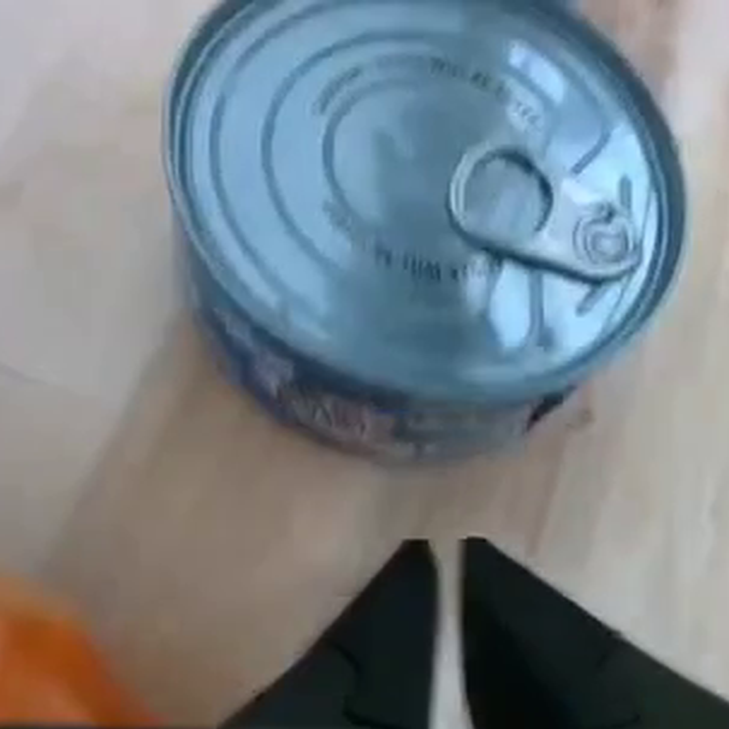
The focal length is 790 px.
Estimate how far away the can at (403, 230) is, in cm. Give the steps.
Real size ≈ 7.2 cm
Edges: (181, 230), (684, 230)
Size in the image = 684 - 181 = 503 px
Depth = focal length · real size / size in the image = 790 · 7.2 / 503 = 11.3 cm
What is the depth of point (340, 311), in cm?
10.4
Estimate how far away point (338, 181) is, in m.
0.11
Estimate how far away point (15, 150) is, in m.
0.14
